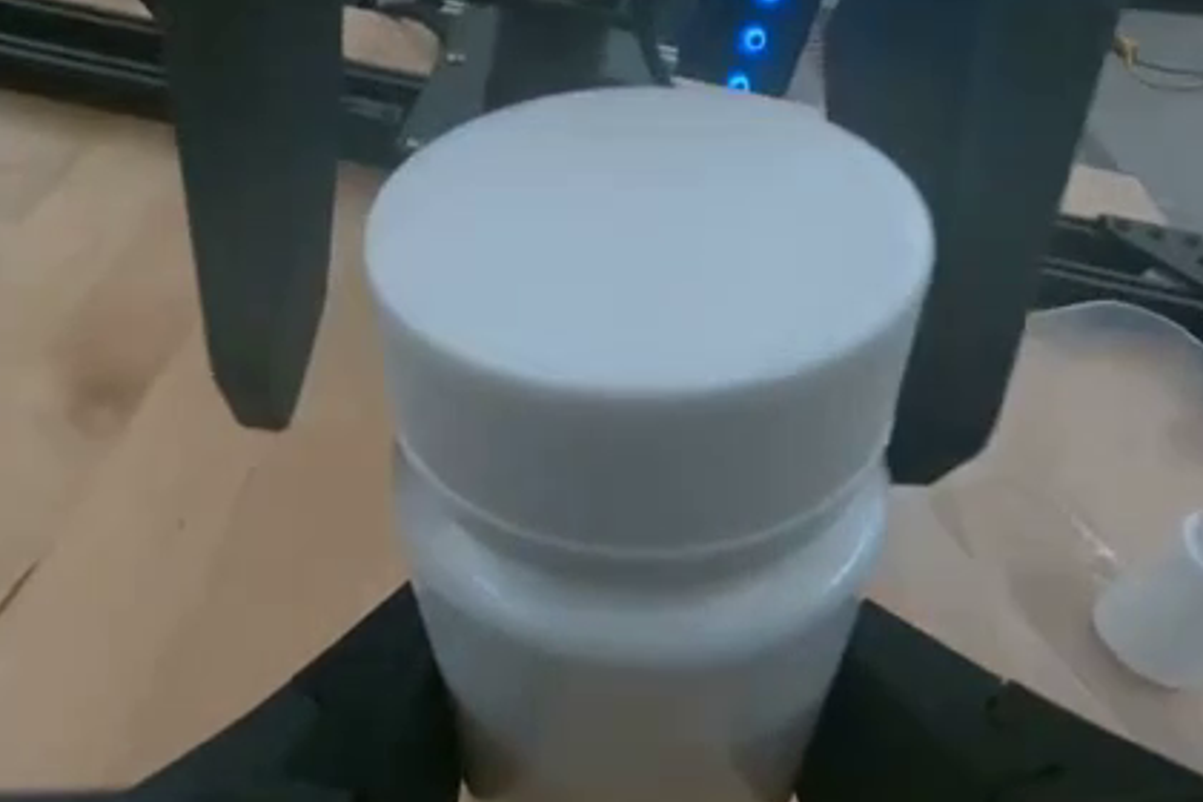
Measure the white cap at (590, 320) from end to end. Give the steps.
Physical size ≈ 3.3 cm
Edge pixels: (382, 320), (912, 320)
Size in pixels = 912 − 382 = 530 px
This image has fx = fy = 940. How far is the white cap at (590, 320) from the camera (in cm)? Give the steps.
Distance = focal length × physical size ÷ size in pixels = 940 × 3.3 ÷ 530 = 5.9 cm
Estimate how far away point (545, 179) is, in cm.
6.9
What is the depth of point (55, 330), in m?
0.367
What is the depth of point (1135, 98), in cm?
328.4
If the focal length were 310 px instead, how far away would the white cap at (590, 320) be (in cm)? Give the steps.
Distance = focal length × physical size ÷ size in pixels = 310 × 3.3 ÷ 530 = 1.9 cm
